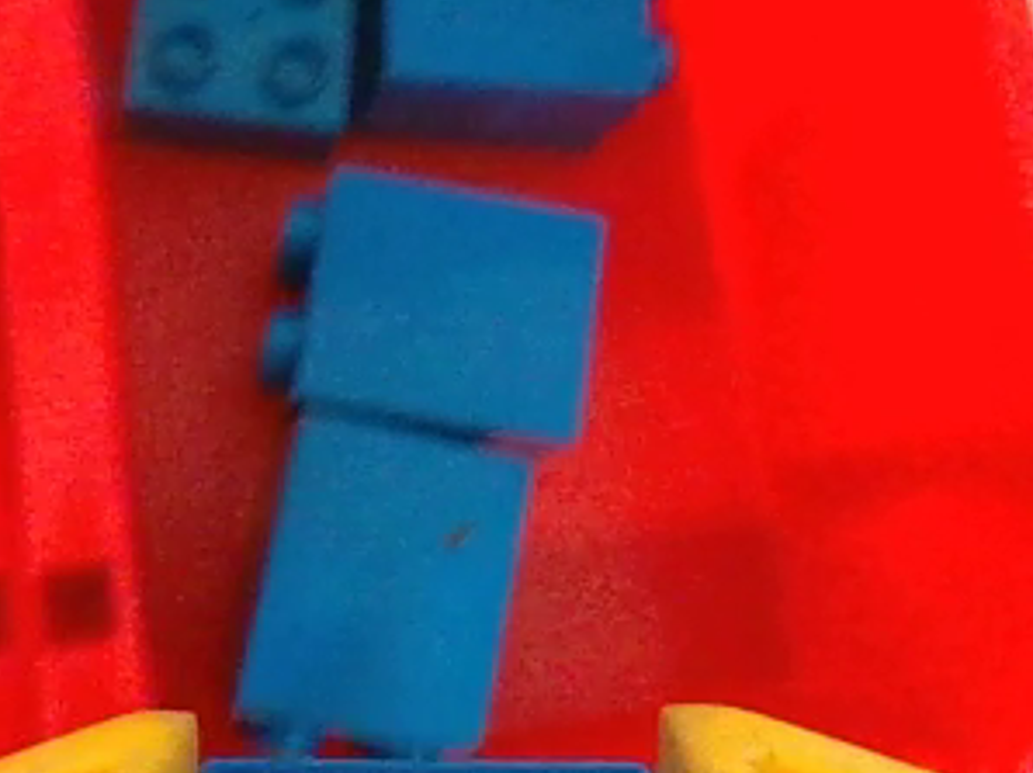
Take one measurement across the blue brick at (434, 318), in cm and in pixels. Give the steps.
Actual size ~ 3.2 cm
Endpoints: (416, 420), (459, 188)
Size in the image = sqrt((459 - 416)**2 + (420 - 188)**2) = 236 px
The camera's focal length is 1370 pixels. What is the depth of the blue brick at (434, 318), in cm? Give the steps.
Depth = focal length * actual size / size in the image = 1370 * 3.2 / 236 = 18.6 cm
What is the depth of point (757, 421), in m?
0.217
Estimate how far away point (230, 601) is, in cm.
19.7
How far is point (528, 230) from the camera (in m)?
0.183
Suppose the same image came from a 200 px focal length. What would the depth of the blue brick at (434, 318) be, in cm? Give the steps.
Depth = focal length * actual size / size in the image = 200 * 3.2 / 236 = 2.7 cm
